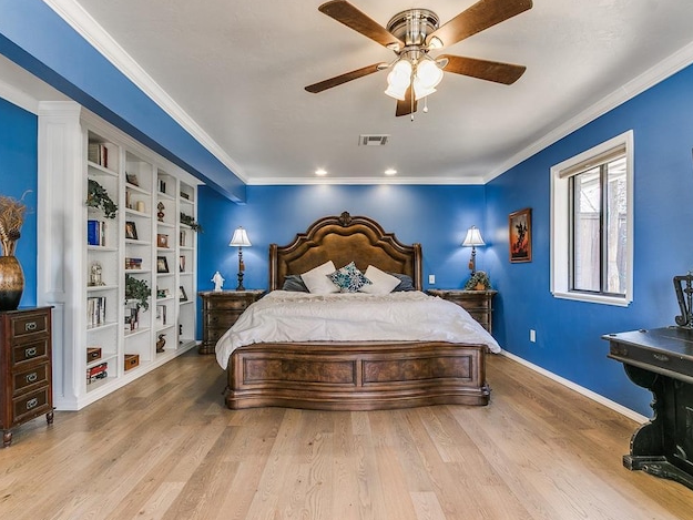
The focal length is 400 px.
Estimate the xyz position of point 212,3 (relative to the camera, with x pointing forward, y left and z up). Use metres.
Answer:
(2.04, 0.69, 1.31)

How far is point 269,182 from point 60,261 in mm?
3159

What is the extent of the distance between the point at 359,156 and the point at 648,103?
9.22ft

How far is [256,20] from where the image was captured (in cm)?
217

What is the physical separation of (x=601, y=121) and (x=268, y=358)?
135 inches

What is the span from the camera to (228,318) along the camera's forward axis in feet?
17.4

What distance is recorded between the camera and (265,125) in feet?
12.4

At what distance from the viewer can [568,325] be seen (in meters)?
3.77

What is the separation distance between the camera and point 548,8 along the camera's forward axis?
2064 millimetres

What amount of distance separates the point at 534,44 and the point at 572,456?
2491mm

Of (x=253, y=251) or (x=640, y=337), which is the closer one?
(x=640, y=337)

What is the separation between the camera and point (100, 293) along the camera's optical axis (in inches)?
151

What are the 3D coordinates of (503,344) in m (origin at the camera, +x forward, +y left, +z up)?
(5.22, -2.08, -1.11)

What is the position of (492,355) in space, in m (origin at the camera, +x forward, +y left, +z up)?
(5.21, -1.93, -1.25)

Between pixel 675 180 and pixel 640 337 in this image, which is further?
pixel 675 180

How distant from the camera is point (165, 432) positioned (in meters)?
2.75

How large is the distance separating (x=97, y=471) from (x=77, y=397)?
1232 millimetres

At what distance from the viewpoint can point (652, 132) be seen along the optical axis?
2.79 m

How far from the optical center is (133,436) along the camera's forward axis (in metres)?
2.70

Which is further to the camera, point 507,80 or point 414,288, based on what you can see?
point 414,288

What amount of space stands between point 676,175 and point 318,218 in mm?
4171

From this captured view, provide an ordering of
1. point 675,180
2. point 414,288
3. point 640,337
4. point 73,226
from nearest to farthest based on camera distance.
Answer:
point 640,337, point 675,180, point 73,226, point 414,288

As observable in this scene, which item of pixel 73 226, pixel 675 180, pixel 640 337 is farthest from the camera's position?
pixel 73 226
